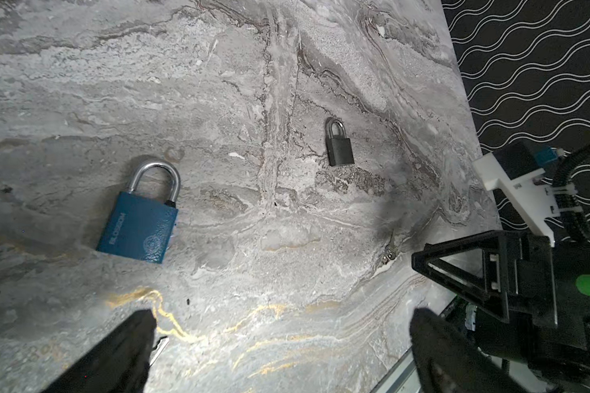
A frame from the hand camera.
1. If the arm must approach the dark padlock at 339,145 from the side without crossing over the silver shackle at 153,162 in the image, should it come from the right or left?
right
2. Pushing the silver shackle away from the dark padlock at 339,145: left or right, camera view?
left
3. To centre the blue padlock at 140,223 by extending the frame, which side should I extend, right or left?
left
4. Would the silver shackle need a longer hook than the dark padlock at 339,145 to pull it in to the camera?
no
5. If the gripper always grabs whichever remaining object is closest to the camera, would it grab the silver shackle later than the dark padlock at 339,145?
no
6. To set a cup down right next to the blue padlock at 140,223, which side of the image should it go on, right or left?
left
